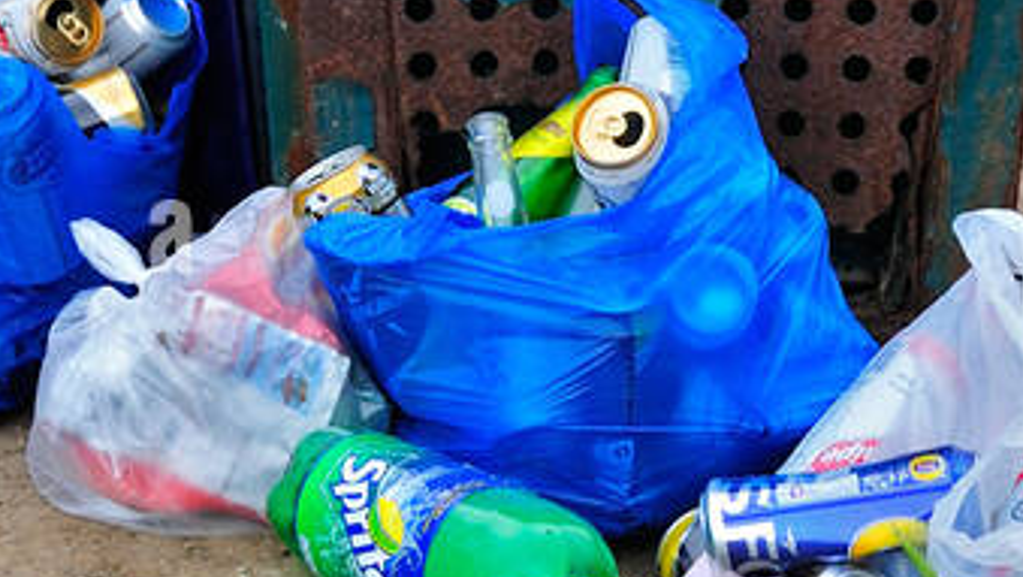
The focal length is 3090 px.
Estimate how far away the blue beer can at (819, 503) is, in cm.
326.4
